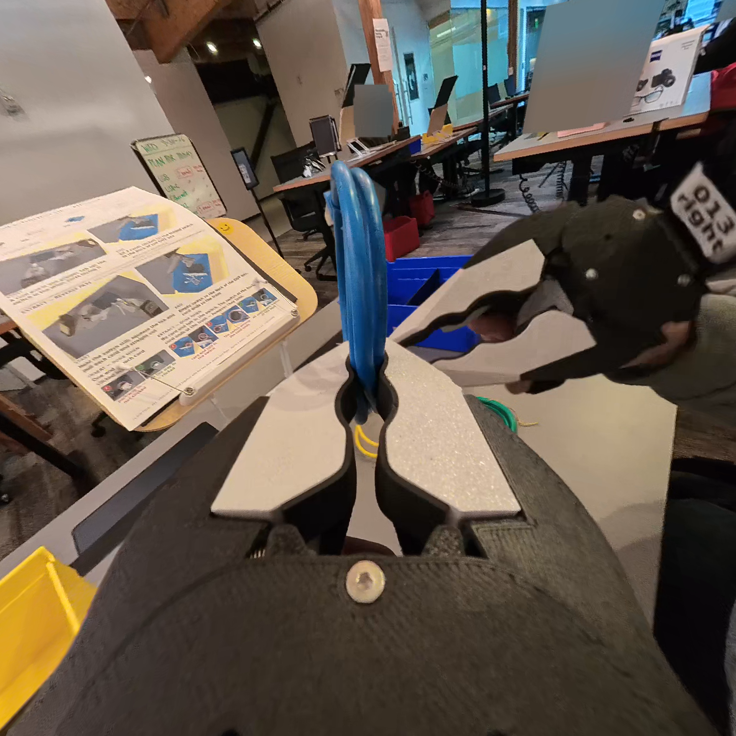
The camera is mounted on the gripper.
Going straight from the stand seen at x=301, y=288 to the yellow bin seen at x=32, y=621 covers 54.2 centimetres.
Going straight from the grey table seen at x=577, y=458 to pixel x=150, y=360 covers 55.2 centimetres.
The range from the camera to the grey table seen at x=577, y=458 is 37.3 centimetres.
The distance from the camera to the yellow bin seen at x=32, y=621 is 35.8 centimetres.
The straight-line distance between pixel x=61, y=126 and pixel x=188, y=580 is 501.9 centimetres.
The range offset of pixel x=183, y=189 beyond the stand seen at x=301, y=288 is 76.9 centimetres.
